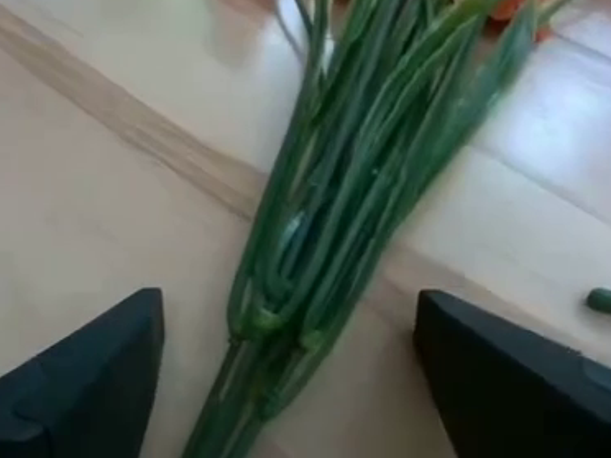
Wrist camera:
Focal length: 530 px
Q1. Compute the depth of pixel <480, 255> in camera coordinates. (Unit: meters)
A1. 0.123m

Q2. pixel <514, 327> vs pixel <165, 286>, which is further away
A2. pixel <165, 286>

Q3. How far is pixel <393, 209> from where the picture was taken in meters?
A3. 0.118m

Q4. How far apart, point to point, are pixel <393, 209> and pixel <165, 286> in meters?
A4. 0.052m

